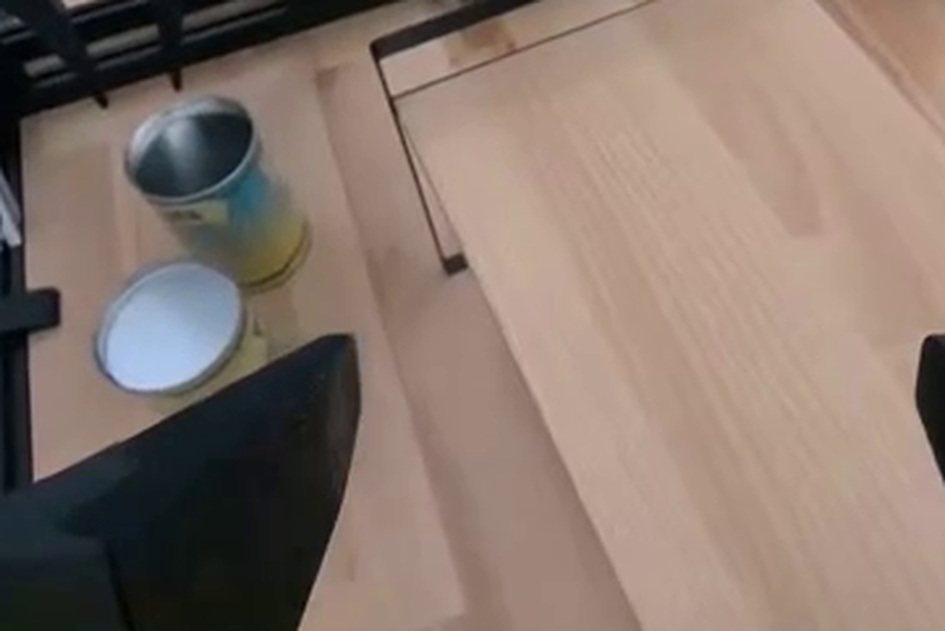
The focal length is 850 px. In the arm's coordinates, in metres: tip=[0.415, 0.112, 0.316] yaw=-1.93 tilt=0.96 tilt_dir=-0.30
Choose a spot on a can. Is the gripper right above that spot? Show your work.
Can: at (202, 179)
Where the gripper would land: (655, 609)
Offset right in the picture ~ -0.221 m
Offset up in the picture ~ 0.216 m
Picture right, in the arm's axes = (cos(yaw), sin(yaw)) = (cos(-1.93), sin(-1.93)) = (-0.352, -0.936)
Picture up, in the arm's axes = (-sin(yaw), cos(yaw)) = (0.936, -0.352)
Move = offset right * picture right + offset up * picture up = -0.221 * (-0.352, -0.936) + 0.216 * (0.936, -0.352) = (0.280, 0.131) m
Goal = tip + move = (0.415, 0.112) + (0.280, 0.131) = (0.695, 0.243) m
Distance to move = sqrt(0.280**2 + 0.131**2) = 0.309 m
Lined up (within 0.02 m)? 0.309 >= 0.02, so no
